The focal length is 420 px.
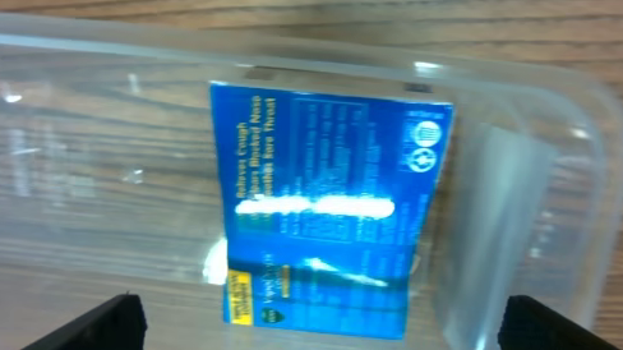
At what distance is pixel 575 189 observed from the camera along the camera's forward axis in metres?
0.189

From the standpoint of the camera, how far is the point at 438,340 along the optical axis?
217 millimetres

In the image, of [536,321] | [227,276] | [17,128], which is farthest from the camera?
[17,128]

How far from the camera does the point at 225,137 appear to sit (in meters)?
0.147

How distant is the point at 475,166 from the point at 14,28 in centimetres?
22.0

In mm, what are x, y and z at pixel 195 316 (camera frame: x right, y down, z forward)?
(-62, 76, 225)

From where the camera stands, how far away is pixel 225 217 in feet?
0.522

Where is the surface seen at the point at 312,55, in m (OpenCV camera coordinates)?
(0.000, -0.052, 0.181)

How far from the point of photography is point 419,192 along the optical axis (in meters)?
0.148

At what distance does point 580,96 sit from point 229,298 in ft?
0.574

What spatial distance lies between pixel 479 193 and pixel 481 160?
1.6 cm

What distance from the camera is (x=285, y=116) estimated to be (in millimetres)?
142

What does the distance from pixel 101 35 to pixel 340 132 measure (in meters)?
0.123

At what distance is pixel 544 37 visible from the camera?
17.1 cm

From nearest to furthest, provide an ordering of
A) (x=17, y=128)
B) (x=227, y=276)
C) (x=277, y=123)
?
(x=277, y=123) → (x=227, y=276) → (x=17, y=128)

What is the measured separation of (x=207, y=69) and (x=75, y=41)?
0.062m

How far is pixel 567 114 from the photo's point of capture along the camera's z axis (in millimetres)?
179

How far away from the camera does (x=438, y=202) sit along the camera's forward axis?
196 millimetres

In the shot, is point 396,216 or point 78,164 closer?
point 396,216

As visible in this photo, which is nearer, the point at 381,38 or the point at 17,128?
the point at 381,38

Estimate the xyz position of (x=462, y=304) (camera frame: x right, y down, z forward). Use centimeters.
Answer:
(7.7, 6.6, 21.0)

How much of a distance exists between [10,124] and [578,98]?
0.865 ft
